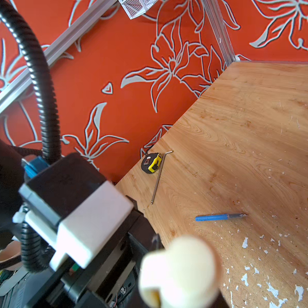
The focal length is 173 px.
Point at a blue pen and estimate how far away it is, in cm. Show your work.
Location: (217, 216)
Endpoints: (195, 218), (247, 215)
Apparent span = sqrt((247 - 195)^2 + (218 - 215)^2) = 52 px
Physical span: about 11.7 cm
Distance from the camera = focal length * physical span / apparent span = 173 * 11.7 / 52 = 38.9 cm
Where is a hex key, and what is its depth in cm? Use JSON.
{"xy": [158, 177], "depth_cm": 58.0}
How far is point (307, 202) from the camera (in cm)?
31.9
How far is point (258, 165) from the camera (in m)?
0.413
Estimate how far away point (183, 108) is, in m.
0.779
